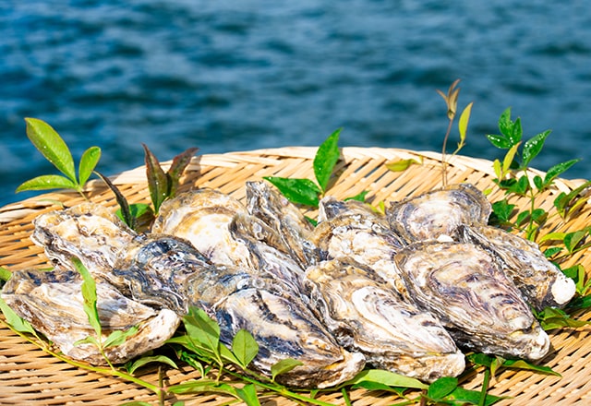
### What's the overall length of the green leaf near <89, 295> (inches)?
2.0

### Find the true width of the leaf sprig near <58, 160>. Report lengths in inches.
3.0

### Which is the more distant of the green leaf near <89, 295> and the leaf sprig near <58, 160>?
leaf sprig

